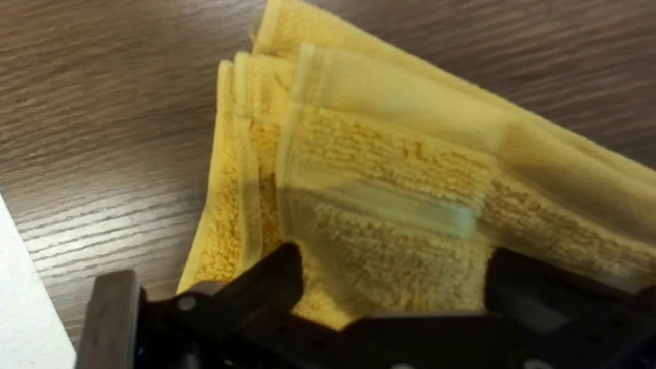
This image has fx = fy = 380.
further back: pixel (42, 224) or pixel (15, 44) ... pixel (42, 224)
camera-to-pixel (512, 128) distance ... 11.9 cm
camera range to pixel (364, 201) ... 13.0 cm
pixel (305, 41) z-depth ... 12.0 cm
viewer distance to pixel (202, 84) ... 12.9 cm
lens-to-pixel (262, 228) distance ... 13.6 cm
